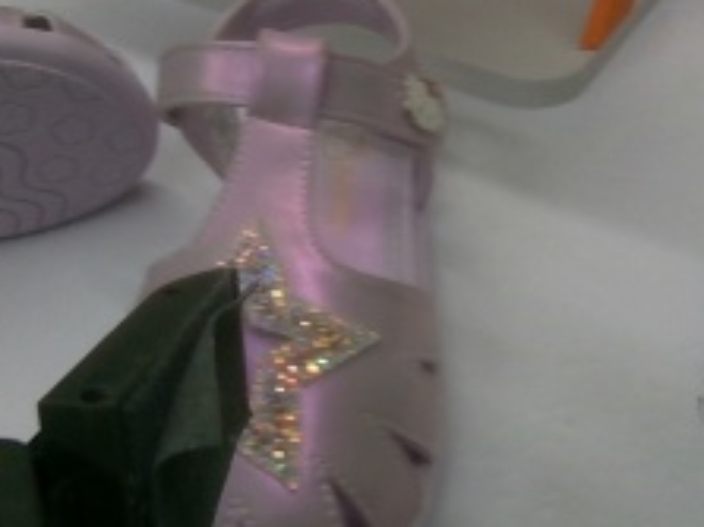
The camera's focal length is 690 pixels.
Q1. farther from camera: the surface at [541, 83] than the surface at [273, 522]?
A1. Yes.

Q2. Work out how far the surface at [23, 361] is from the camera's viewpoint.
A2. About 19.2 cm.

Q3. What's the range from the camera to the surface at [648, 515]?
A3. About 14.7 cm.

Q4. How much deeper does the surface at [636, 250] sit in the image than the surface at [651, 430]?
A4. About 3.9 cm.

Q5. Does the surface at [453, 279] fall at a range of less than 15 cm from the camera?
A5. No.

Q6. How far is the surface at [453, 279] away from the surface at [273, 522]?
A6. About 10.5 cm.

Q7. Estimate the real-world distance between the surface at [648, 515] and the surface at [651, 430].
A7. About 2.2 cm.

